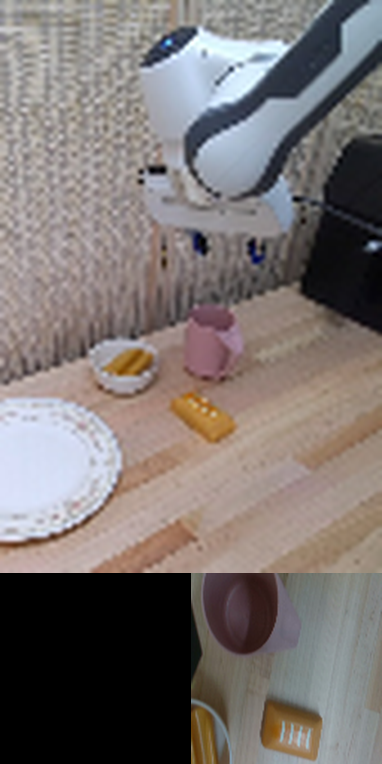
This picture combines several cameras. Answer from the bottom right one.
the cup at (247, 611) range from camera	11 inches
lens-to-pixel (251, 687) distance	11 inches
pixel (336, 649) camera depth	12 inches
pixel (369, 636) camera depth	12 inches
